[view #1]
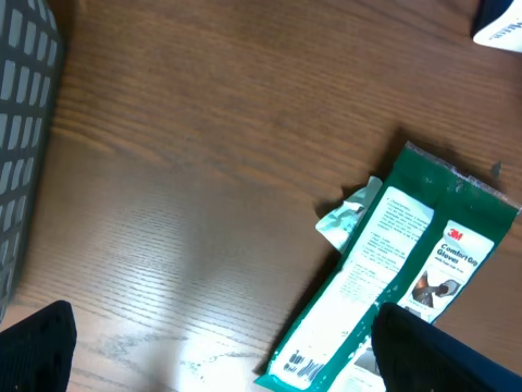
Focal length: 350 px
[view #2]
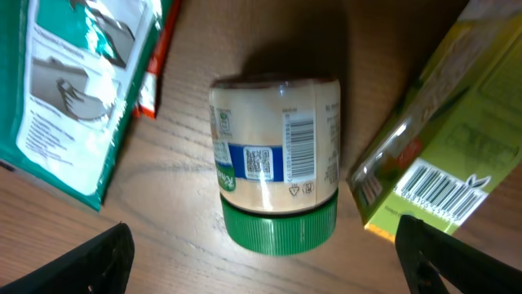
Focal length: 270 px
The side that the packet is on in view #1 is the right.
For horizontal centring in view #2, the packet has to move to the right.
